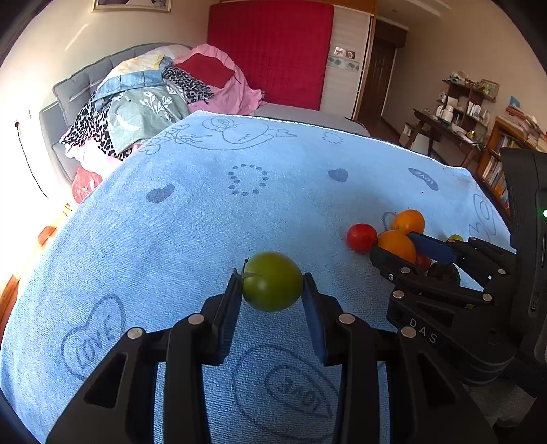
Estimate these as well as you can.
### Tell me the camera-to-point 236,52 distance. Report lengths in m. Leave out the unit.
2.20

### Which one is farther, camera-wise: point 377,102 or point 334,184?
point 377,102

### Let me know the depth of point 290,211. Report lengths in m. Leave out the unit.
0.22

